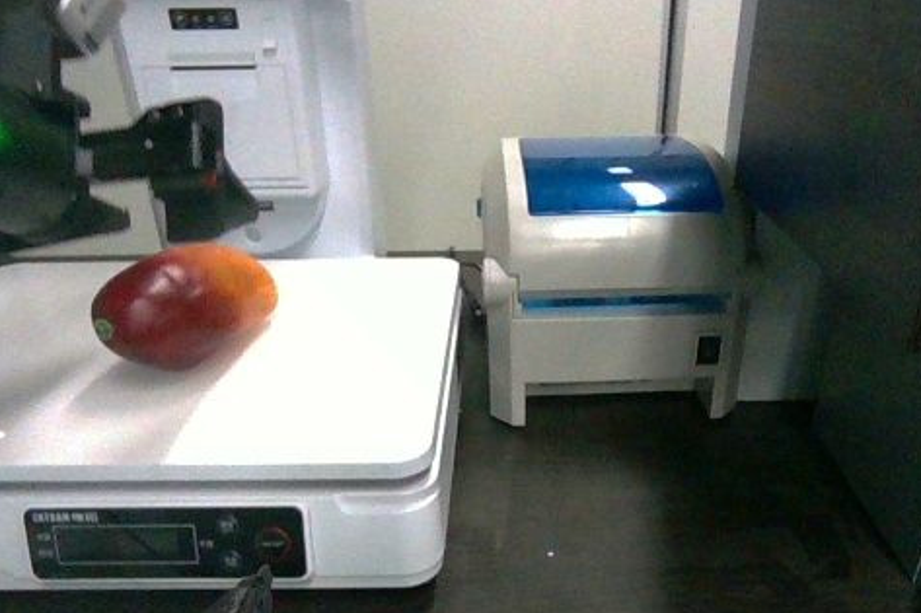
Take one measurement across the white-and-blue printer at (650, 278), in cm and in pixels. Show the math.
True size ~ 16.6 cm
Edges: (483, 282), (742, 276)
Size in pixels = sqrt((742 - 483)**2 + (282 - 276)**2) = 259 px
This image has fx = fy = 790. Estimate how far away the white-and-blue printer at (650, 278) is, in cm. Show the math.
Distance from the camera = focal length * true size / size in pixels = 790 * 16.6 / 259 = 50.6 cm
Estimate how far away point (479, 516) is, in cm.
46.7
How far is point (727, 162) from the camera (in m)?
0.54
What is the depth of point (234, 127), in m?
0.58
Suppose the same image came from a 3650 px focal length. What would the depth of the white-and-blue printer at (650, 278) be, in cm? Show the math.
Distance from the camera = focal length * true size / size in pixels = 3650 * 16.6 / 259 = 233.9 cm
